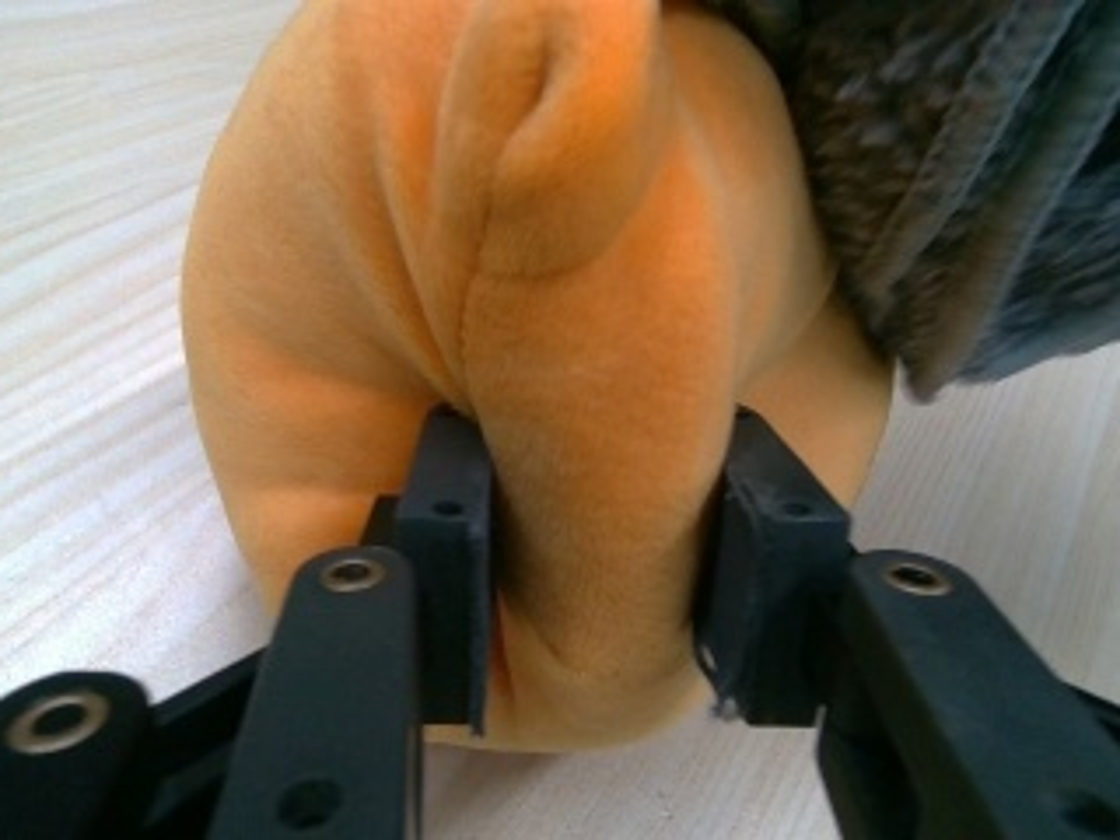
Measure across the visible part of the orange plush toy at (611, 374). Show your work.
True span ≈ 10.8 cm
Opposite edges: (194, 374), (890, 374)
Apparent span = 890 - 194 = 696 px
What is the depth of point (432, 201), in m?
0.075
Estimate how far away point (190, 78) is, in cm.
27.2
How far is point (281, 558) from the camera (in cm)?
10.7
